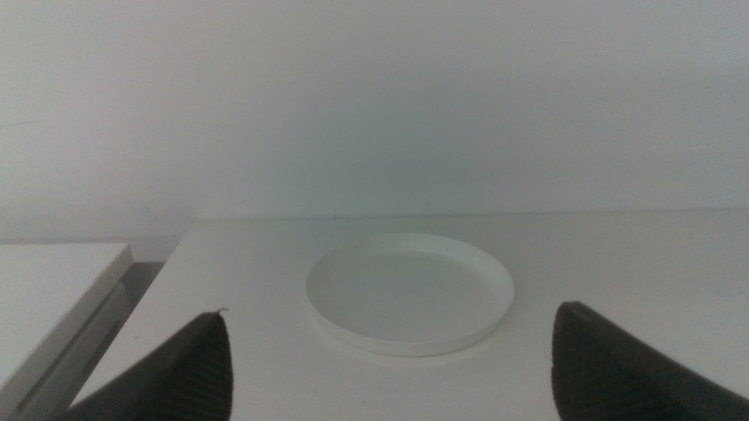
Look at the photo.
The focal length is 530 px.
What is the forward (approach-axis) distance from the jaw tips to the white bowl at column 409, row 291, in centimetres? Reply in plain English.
Moving straight along its axis, the tool tip reaches the level of the white bowl at column 409, row 291 after 32.0 centimetres.
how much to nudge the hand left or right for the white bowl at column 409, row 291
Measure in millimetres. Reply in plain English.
The lateral move that lines the hand up with the white bowl at column 409, row 291 is 28 millimetres to the right.
